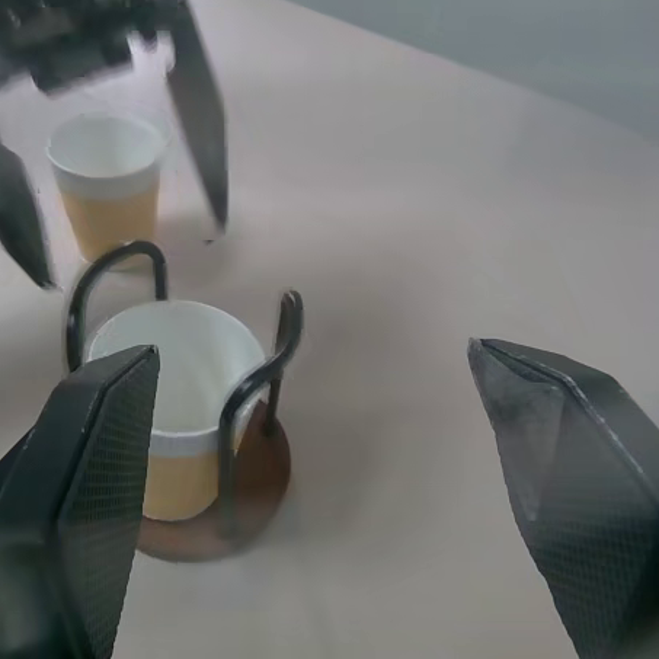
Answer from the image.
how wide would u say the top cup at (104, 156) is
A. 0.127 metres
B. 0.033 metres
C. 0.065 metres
C
